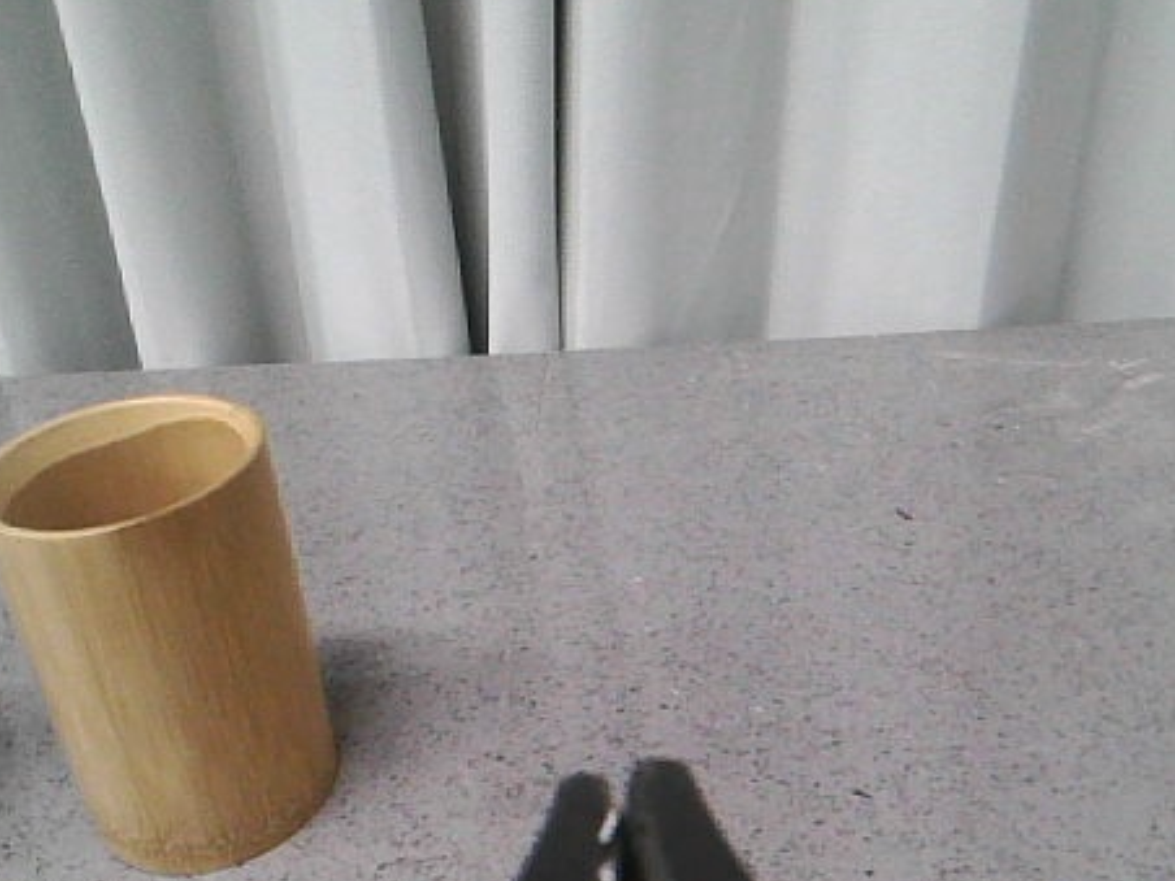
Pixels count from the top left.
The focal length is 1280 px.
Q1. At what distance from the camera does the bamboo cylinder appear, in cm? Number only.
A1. 35.0

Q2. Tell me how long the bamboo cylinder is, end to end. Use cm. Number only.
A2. 14.9

